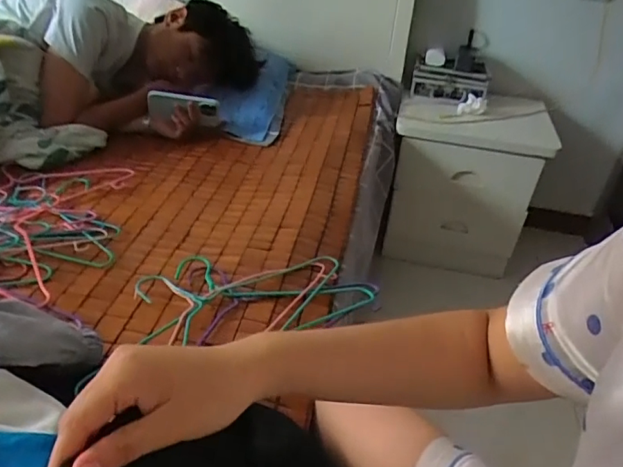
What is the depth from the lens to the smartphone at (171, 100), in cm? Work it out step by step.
Edge pixels: (147, 103), (218, 113)
Real size parallel to the image plane ≈ 16.2 cm
Apparent size = √((218 − 147)² + (113 − 103)²) = 72 px
Focal length ≈ 510 px
Distance = focal length × real size ÷ apparent size = 510 × 16.2 ÷ 72 = 114.8 cm
